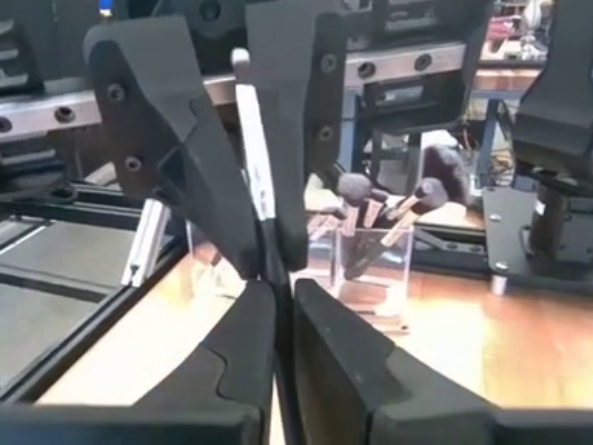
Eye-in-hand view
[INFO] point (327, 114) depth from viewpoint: 16.8 cm.
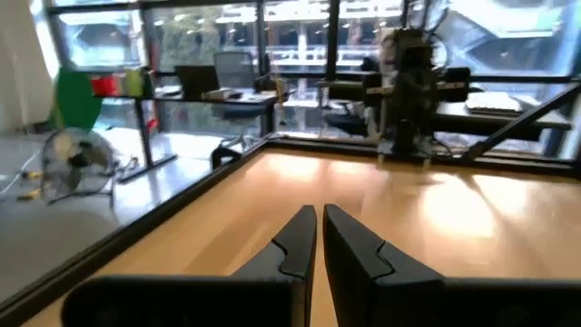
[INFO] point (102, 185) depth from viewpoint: 273.3 cm.
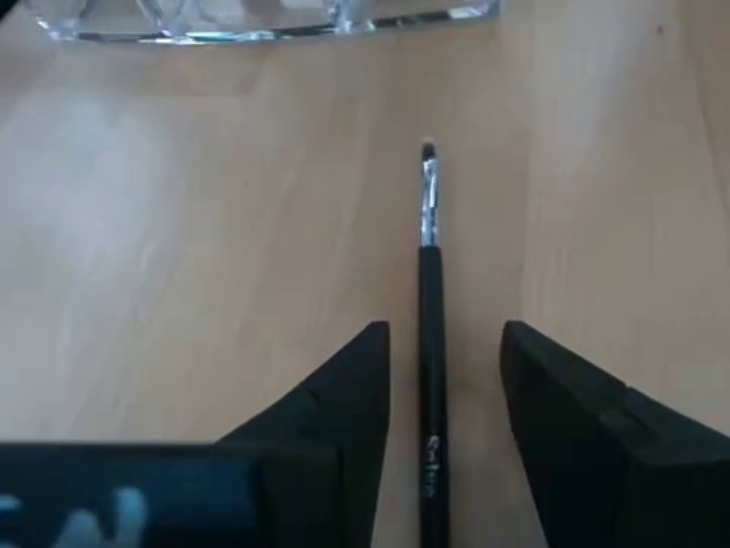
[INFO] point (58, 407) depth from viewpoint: 11.8 cm.
